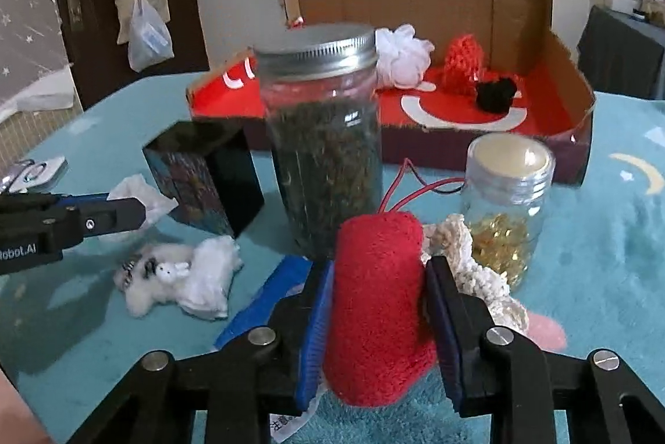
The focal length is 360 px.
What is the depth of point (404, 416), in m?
0.127
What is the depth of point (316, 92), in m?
0.144
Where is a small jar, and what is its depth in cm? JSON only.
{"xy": [508, 173], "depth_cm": 14.1}
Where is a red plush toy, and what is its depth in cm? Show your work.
Pixel: (462, 70)
Edges: (445, 60), (483, 68)
Apparent size = √((483 − 445)² + (68 − 60)²) = 39 px
True size ≈ 4.4 cm
Distance = focal length × true size ÷ apparent size = 360 × 4.4 ÷ 39 = 40.6 cm
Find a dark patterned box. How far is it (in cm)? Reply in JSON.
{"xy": [201, 165], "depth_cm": 19.6}
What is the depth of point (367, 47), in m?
0.146
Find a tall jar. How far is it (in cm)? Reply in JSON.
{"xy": [317, 76], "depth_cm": 13.9}
